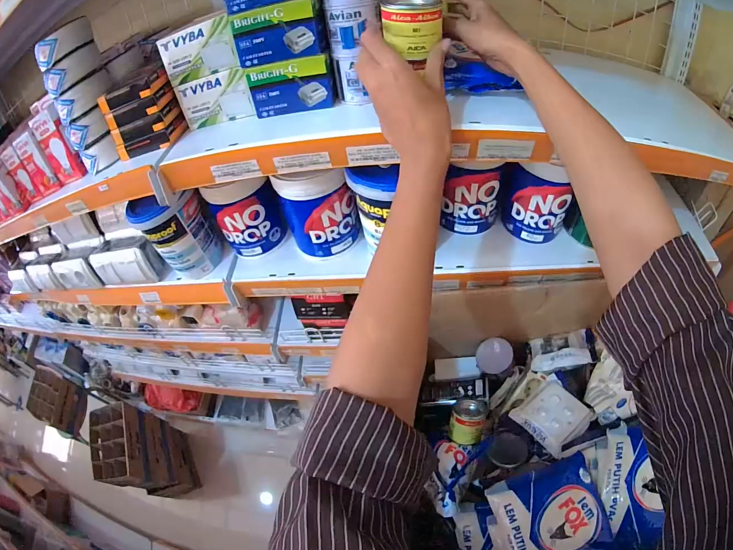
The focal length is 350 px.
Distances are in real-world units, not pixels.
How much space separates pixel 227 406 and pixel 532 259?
1.327 meters

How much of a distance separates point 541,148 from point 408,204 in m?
0.163

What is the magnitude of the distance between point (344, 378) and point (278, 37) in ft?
1.044

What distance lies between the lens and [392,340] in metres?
0.200

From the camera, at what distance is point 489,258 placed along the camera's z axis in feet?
1.558

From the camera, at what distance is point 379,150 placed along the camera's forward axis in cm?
31.9

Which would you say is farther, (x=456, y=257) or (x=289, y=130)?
(x=456, y=257)

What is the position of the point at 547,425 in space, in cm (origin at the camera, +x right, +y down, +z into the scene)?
(26.4, 22.4, 42.6)

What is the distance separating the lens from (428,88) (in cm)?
25.1

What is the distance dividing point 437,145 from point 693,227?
65.1 cm

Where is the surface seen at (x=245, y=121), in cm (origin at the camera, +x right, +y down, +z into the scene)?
(-14.5, -18.0, 36.1)

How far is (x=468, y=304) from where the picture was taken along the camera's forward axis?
45.3cm

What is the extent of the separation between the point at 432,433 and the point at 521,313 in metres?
0.257

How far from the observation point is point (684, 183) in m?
0.513

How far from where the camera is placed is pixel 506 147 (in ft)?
0.978

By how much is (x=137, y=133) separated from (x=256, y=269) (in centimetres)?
27.4

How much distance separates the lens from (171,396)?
1148mm

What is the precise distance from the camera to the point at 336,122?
1.125 feet

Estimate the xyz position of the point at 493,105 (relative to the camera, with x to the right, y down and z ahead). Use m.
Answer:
(0.126, -0.172, 0.303)
